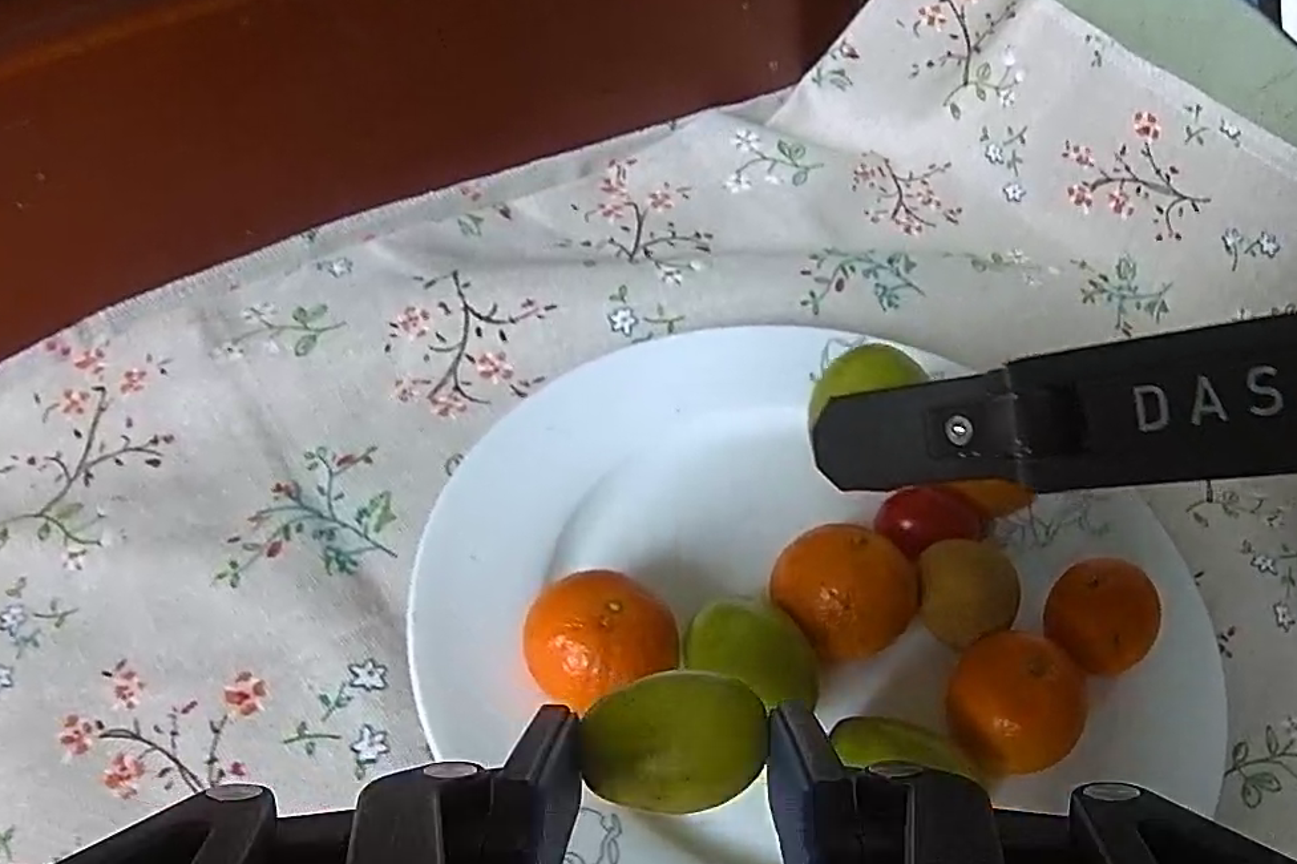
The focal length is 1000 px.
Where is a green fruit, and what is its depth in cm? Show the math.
Pixel: (671, 739)
Edges: (671, 673), (677, 815)
Apparent size = sqrt((677 - 671)^2 + (815 - 673)^2) = 142 px
Physical size: about 2.2 cm
Distance from the camera = focal length * physical size / apparent size = 1000 * 2.2 / 142 = 15.5 cm
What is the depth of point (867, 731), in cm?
19.2
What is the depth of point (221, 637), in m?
0.221
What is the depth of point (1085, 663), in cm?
22.4
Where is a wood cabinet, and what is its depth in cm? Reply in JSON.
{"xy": [279, 100], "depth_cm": 27.1}
